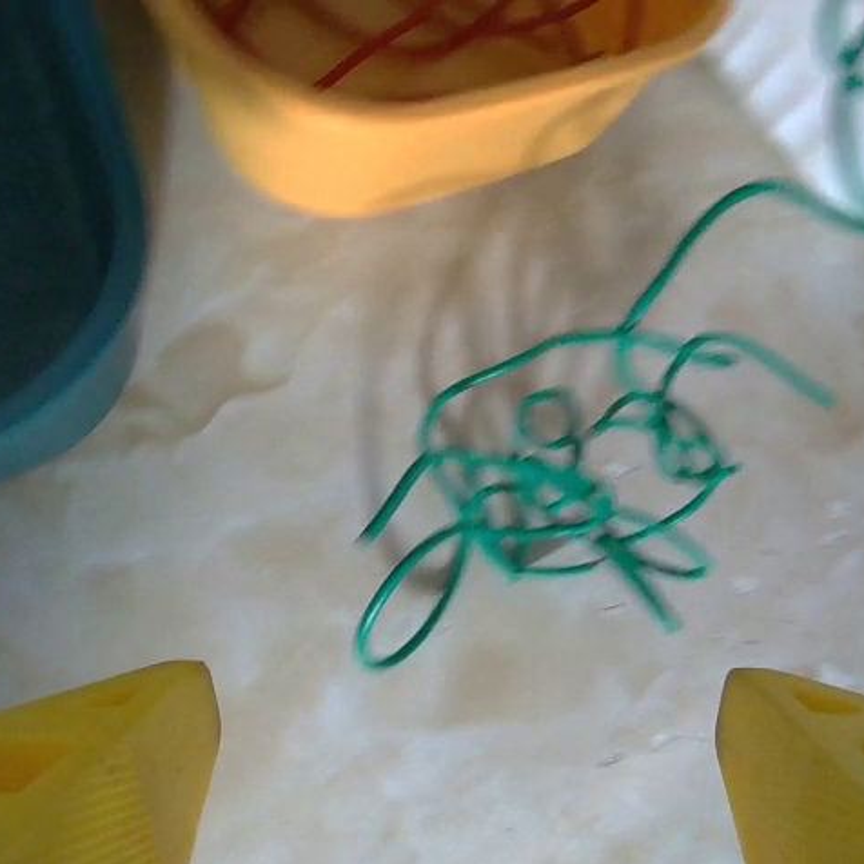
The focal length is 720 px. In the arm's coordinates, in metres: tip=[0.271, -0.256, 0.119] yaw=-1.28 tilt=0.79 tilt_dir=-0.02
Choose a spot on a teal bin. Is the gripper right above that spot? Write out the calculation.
Teal bin: pixel (20, 240)
Where the gripper would land: (352, 675)
Error right in the picture ≈ -0.096 m
Error up in the picture ≈ 0.111 m
Picture right, in the arm's axes = (cos(yaw), sin(yaw)) = (cos(-1.28), sin(-1.28)) = (0.287, -0.958)
Picture up, in the arm's axes = (-sin(yaw), cos(yaw)) = (0.958, 0.287)
Move = error right * picture right + error up * picture up = -0.096 * (0.287, -0.958) + 0.111 * (0.958, 0.287) = (0.079, 0.124) m
Goal = tip + move = (0.271, -0.256) + (0.079, 0.124) = (0.350, -0.132) m
Distance to move = sqrt(0.079^2 + 0.124^2) = 0.147 m
Lined up (within 0.02 m)? 0.147 >= 0.02, so no
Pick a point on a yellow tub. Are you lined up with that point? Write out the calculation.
Yellow tub: pixel (338, 153)
Where the gripper would land: (352, 675)
Error right in the picture ≈ -0.017 m
Error up in the picture ≈ 0.120 m
Picture right, in the arm's axes = (cos(yaw), sin(yaw)) = (cos(-1.28), sin(-1.28)) = (0.287, -0.958)
Picture up, in the arm's axes = (-sin(yaw), cos(yaw)) = (0.958, 0.287)
Move = error right * picture right + error up * picture up = -0.017 * (0.287, -0.958) + 0.120 * (0.958, 0.287) = (0.110, 0.051) m
Goal = tip + move = (0.271, -0.256) + (0.110, 0.051) = (0.381, -0.205) m
Distance to move = sqrt(0.110^2 + 0.051^2) = 0.121 m
Lined up (within 0.02 m)? 0.121 >= 0.02, so no
